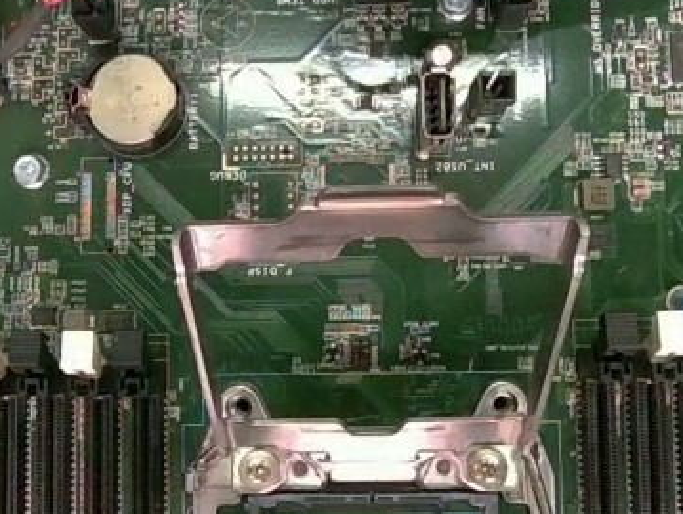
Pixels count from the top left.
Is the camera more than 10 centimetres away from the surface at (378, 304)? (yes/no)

yes

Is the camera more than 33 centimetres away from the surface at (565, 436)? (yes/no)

no

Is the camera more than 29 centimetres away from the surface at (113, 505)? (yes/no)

no

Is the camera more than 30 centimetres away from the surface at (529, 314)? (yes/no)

no

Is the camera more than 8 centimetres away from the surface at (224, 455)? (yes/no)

yes

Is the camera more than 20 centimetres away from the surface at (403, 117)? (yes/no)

no

